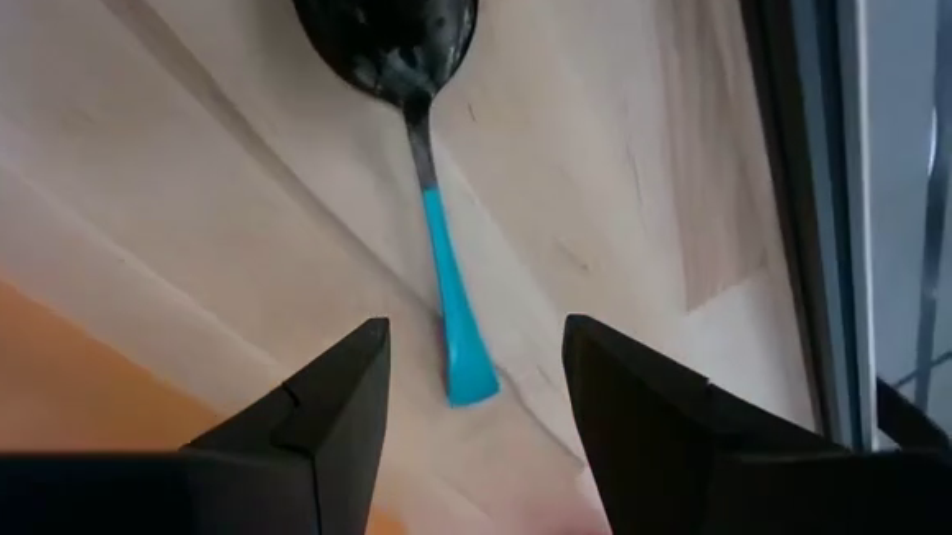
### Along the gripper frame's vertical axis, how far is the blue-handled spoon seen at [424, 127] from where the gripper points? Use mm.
Move 36 millimeters up.

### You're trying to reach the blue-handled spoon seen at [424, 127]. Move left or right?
Should be left.

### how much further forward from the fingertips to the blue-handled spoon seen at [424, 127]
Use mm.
52 millimeters.

